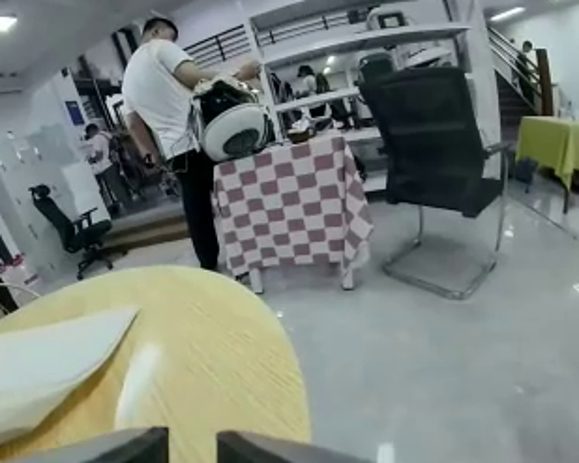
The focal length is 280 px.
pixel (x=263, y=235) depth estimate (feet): 5
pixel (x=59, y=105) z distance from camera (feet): 12
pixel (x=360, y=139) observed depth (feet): 9
